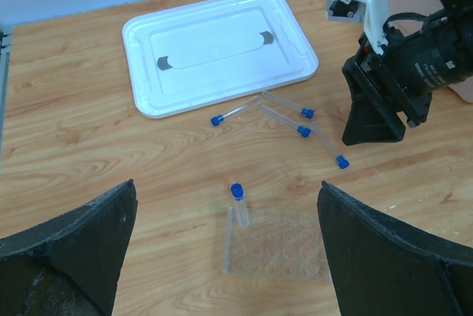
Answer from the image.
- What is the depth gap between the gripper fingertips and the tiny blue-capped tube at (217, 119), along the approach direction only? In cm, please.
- 24.3 cm more.
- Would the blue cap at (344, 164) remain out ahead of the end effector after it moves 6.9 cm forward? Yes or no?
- yes
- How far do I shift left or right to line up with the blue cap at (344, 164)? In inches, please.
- Should be 6.1 in to the right.
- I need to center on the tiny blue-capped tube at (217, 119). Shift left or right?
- Easy: left.
